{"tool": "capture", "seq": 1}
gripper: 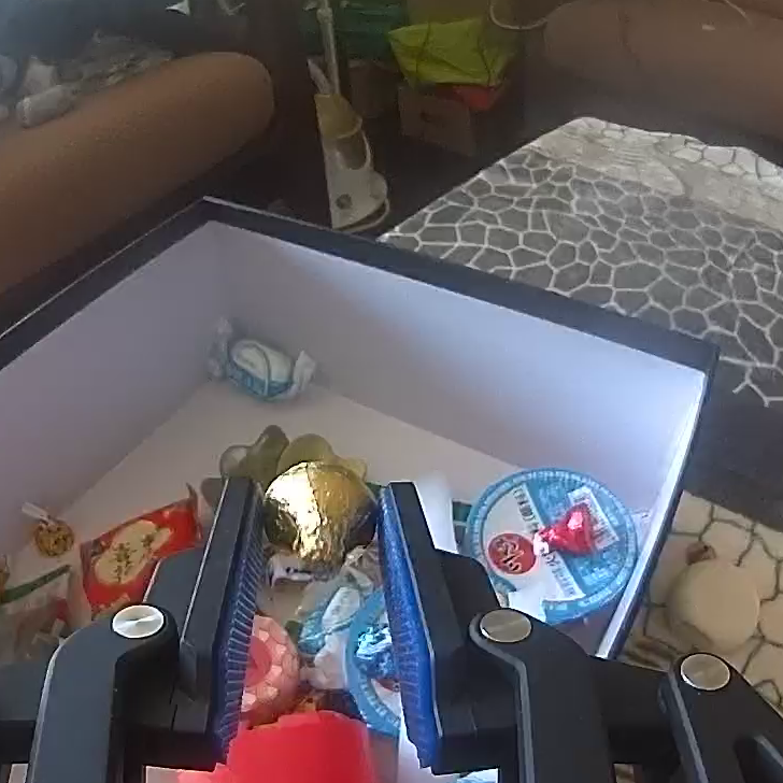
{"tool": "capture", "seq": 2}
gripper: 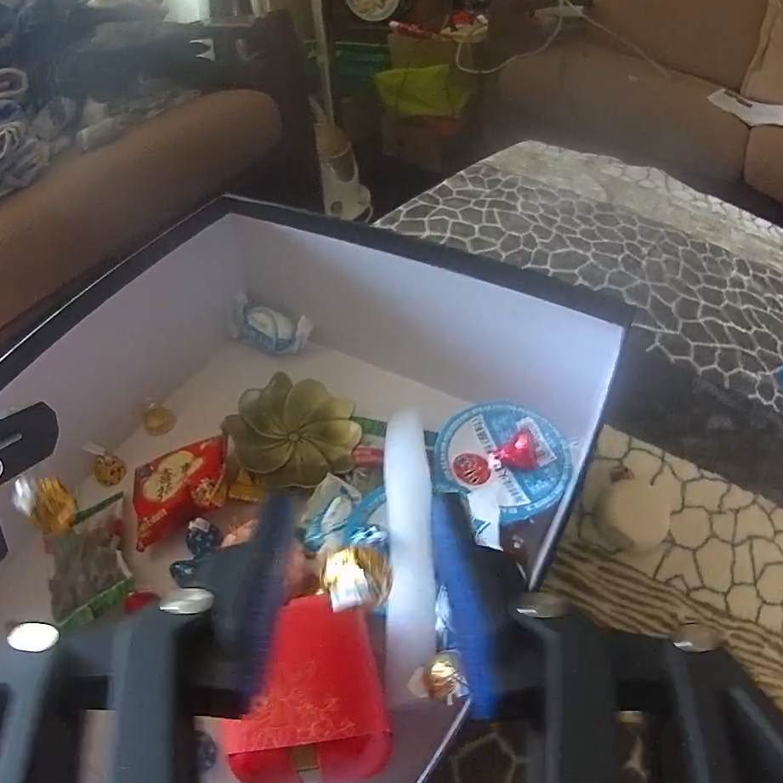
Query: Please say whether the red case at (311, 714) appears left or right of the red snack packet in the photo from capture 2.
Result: right
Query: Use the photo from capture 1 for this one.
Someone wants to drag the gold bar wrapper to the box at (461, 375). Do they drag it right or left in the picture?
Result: right
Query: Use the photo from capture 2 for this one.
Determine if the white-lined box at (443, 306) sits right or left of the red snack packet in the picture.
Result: right
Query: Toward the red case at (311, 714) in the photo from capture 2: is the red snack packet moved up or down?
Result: down
